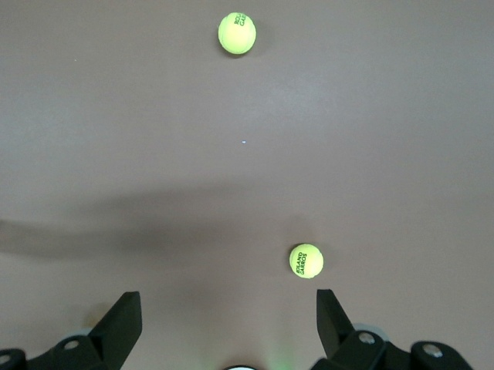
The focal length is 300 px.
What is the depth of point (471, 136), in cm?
60.7
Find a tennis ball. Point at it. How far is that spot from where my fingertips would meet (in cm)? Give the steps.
Where the fingertips would meet: pixel (229, 294), depth ~ 16.4 cm
Tennis ball: pixel (237, 28), depth ~ 51.5 cm
Ahead = object depth - fingertip depth = 51.5 - 16.4 = 35.1 cm
Right of the fingertips ~ -0.9 cm
Down from the fingertips ~ -33.3 cm
Straight-line distance = sqrt(ahead**2 + right**2 + down**2) = sqrt(35.1**2 + (-0.9)**2 + (-33.3)**2) = 48.4 cm
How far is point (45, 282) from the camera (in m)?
0.656
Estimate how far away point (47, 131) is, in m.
0.601
